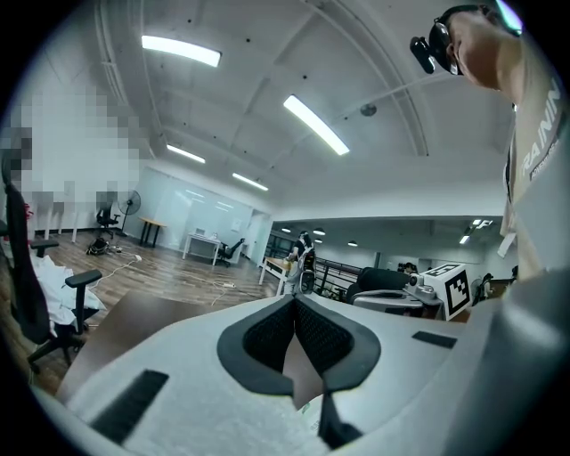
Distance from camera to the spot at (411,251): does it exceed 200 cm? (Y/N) Y
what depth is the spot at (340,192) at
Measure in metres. It's about 3.263 m away.
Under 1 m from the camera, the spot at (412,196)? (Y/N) N
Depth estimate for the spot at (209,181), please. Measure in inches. Roughly 169.4 in from the viewpoint.
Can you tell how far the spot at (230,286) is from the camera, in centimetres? 258.5 cm from the camera.
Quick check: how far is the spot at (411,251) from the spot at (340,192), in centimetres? I'd say 294.5 cm.
